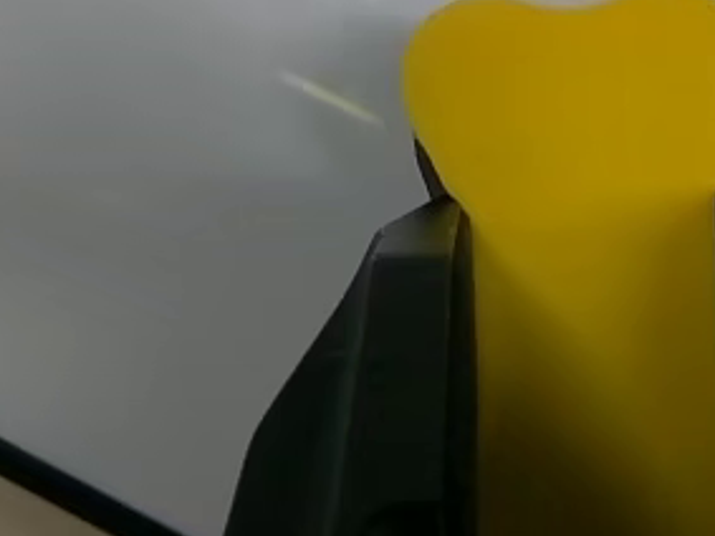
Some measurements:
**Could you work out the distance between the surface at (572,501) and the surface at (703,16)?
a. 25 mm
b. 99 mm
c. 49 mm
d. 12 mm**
c.

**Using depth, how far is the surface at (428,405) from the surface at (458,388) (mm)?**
8 mm

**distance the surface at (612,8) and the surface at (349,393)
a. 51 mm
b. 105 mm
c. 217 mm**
a.

